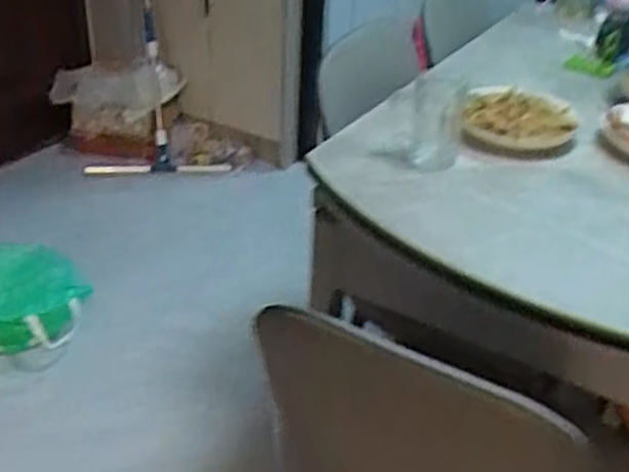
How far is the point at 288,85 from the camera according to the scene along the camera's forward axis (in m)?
2.498

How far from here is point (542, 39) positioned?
153.9 cm

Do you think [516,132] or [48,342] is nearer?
[516,132]

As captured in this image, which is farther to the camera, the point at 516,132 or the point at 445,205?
the point at 516,132

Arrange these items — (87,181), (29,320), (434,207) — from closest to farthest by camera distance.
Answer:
(434,207), (29,320), (87,181)

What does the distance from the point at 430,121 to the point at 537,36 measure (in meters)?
0.544

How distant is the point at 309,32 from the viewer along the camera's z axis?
2851 millimetres

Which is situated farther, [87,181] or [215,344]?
[87,181]

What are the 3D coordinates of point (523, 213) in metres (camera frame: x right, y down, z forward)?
(0.283, -0.030, 1.057)

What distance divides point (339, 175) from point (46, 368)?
103.7 centimetres

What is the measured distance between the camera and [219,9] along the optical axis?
2.786 meters

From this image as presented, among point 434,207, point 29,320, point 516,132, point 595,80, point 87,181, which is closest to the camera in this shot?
point 434,207

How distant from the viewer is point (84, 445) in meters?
1.688

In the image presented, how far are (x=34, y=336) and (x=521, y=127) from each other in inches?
47.17

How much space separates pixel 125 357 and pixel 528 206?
1108 millimetres

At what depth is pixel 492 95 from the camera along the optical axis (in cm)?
126.1

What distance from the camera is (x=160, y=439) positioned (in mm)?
1712

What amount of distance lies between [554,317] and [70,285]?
128.2 centimetres

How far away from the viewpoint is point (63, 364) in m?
1.802

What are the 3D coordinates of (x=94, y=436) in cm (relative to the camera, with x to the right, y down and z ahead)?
(-48.1, 44.0, 170.2)

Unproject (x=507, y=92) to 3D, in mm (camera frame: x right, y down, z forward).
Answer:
(314, -233, 1272)

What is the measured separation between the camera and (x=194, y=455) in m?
1.692

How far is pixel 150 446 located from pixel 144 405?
103 millimetres
